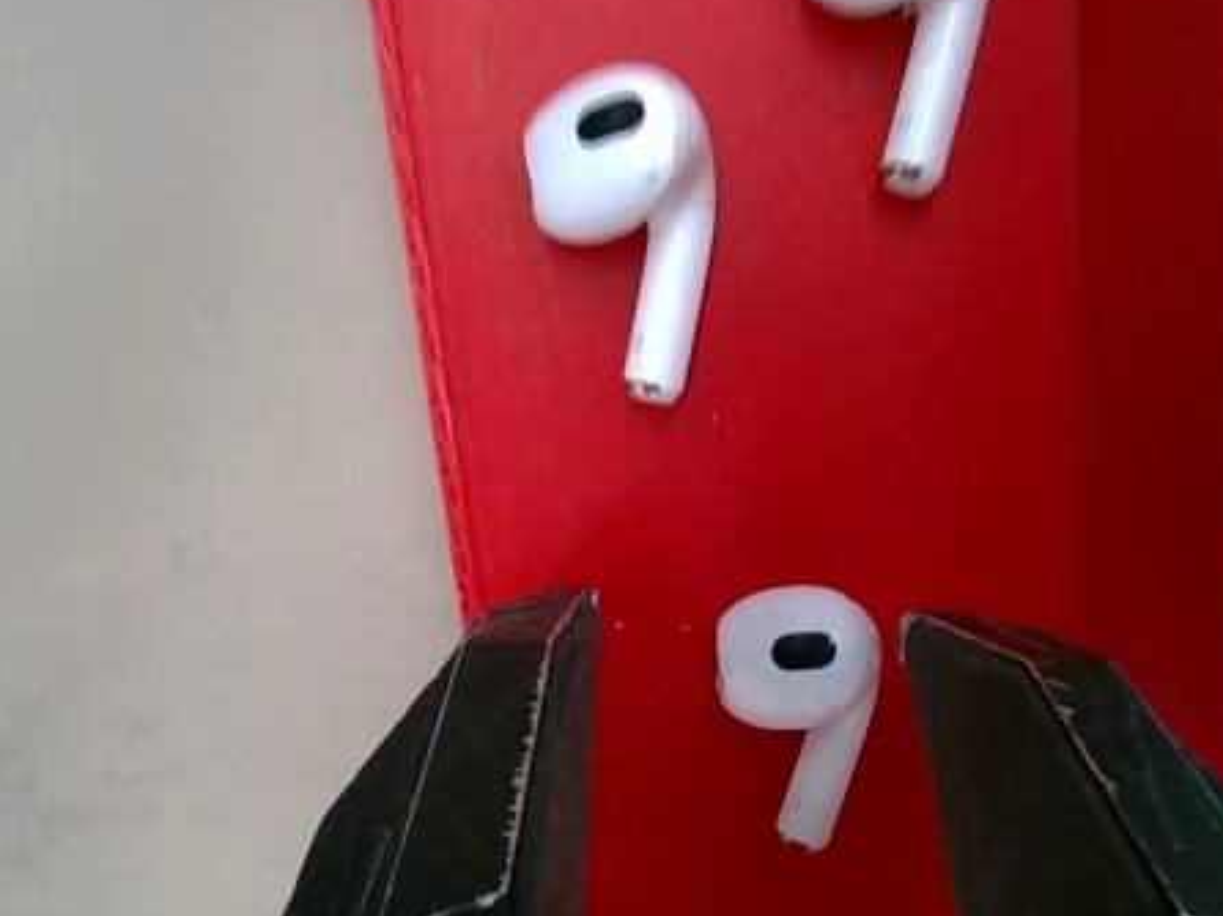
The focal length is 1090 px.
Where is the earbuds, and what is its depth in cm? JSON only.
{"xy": [793, 687], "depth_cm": 11.9}
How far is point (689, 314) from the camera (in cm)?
11.7
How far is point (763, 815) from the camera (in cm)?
12.7
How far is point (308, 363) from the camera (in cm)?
11.3
